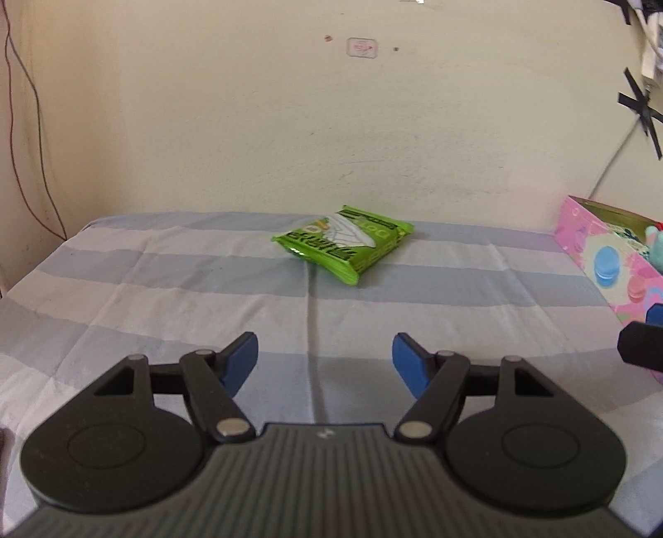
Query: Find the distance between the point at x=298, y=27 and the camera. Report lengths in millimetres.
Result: 271
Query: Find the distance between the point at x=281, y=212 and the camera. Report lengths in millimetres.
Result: 404
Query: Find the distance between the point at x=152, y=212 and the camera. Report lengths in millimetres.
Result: 407
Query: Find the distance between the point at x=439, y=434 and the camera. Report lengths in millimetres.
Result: 58
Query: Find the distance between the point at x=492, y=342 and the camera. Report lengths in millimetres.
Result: 202
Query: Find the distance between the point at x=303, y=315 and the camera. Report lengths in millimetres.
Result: 229
